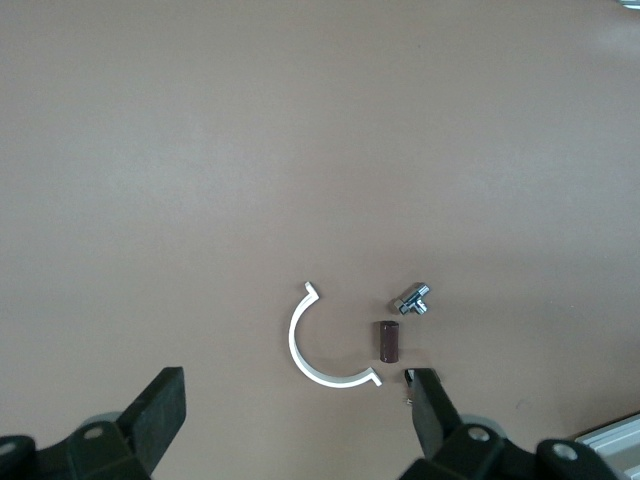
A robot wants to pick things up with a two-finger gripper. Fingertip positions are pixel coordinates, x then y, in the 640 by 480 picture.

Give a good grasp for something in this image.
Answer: [[372, 339], [402, 339]]

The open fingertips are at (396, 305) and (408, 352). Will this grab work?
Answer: No

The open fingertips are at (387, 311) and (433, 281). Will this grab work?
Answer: Yes

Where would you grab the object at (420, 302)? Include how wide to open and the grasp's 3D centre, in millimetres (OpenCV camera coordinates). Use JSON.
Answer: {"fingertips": [[404, 287], [424, 316]], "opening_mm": 58, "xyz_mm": [147, 92, 621]}

